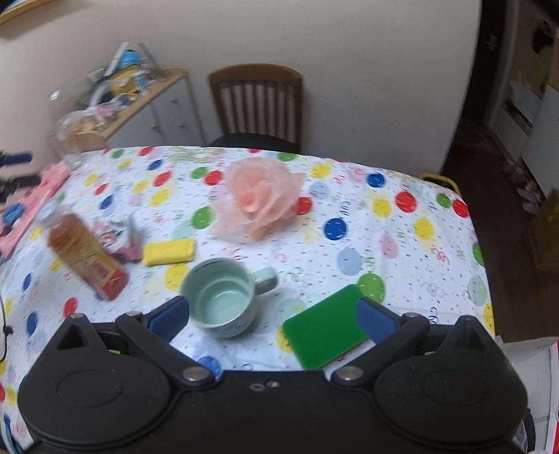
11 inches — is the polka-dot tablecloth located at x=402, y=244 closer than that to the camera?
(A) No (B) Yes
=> (A) No
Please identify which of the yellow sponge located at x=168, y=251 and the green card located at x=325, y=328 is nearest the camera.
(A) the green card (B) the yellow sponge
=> (A) the green card
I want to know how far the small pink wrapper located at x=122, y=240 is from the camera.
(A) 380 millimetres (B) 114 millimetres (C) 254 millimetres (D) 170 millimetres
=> (A) 380 millimetres
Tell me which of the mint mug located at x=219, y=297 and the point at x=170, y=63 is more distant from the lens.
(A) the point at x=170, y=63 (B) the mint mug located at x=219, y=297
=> (A) the point at x=170, y=63
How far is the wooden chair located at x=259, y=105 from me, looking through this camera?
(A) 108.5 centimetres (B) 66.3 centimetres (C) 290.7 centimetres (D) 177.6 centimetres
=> (A) 108.5 centimetres
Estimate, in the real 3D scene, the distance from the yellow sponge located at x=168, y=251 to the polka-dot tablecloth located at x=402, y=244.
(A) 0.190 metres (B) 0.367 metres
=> (B) 0.367 metres
